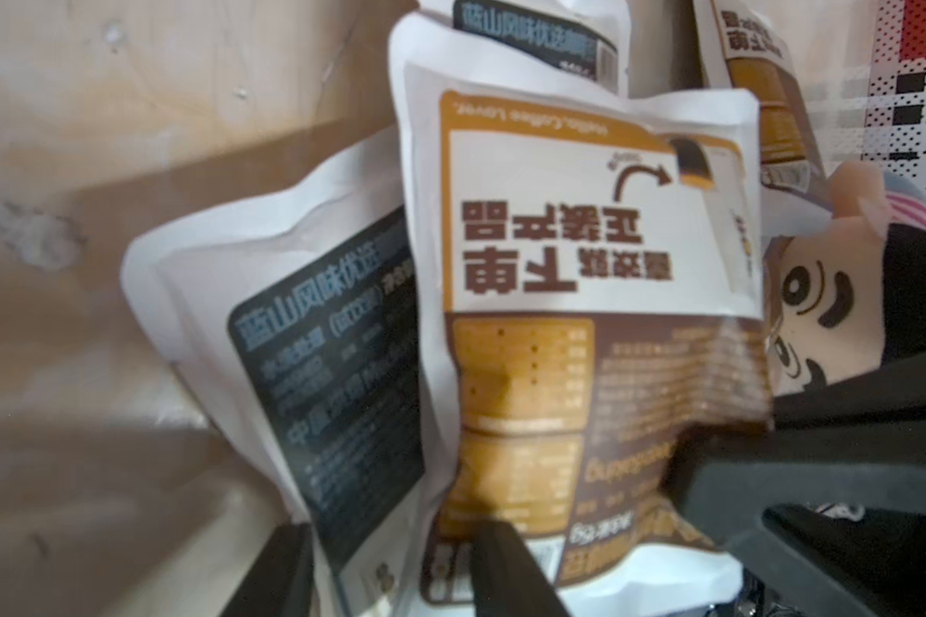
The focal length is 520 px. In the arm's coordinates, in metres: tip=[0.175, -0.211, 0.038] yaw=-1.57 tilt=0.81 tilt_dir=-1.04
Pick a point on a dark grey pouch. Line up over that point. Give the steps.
Dark grey pouch: at (322, 374)
Going straight down, the gripper lands at: (390, 550)
Offset right in the picture ≈ -0.005 m
Offset up in the picture ≈ 0.028 m
Picture right, in the arm's axes = (cos(yaw), sin(yaw)) = (cos(-1.57), sin(-1.57)) = (0.001, -1.000)
Picture up, in the arm's axes = (-sin(yaw), cos(yaw)) = (1.000, 0.001)
Move = offset right × picture right + offset up × picture up = -0.005 × (0.001, -1.000) + 0.028 × (1.000, 0.001) = (0.028, 0.005) m
New position = tip + move = (0.175, -0.211) + (0.028, 0.005) = (0.203, -0.206) m
Length of the move = √(0.028² + 0.005²) = 0.028 m
Lined up before moving (within 0.02 m)? 0.028 ≥ 0.02, so no
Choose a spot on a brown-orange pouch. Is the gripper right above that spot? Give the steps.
Brown-orange pouch: at (563, 277)
Going straight down, the gripper lands at: (390, 550)
Offset right in the picture ≈ 0.028 m
Offset up in the picture ≈ 0.046 m
Picture right, in the arm's axes = (cos(yaw), sin(yaw)) = (cos(-1.57), sin(-1.57)) = (0.001, -1.000)
Picture up, in the arm's axes = (-sin(yaw), cos(yaw)) = (1.000, 0.001)
Move = offset right × picture right + offset up × picture up = 0.028 × (0.001, -1.000) + 0.046 × (1.000, 0.001) = (0.046, -0.028) m
New position = tip + move = (0.175, -0.211) + (0.046, -0.028) = (0.221, -0.239) m
Length of the move = √(0.046² + (-0.028)²) = 0.054 m
Lined up (within 0.02 m)? 0.054 ≥ 0.02, so no
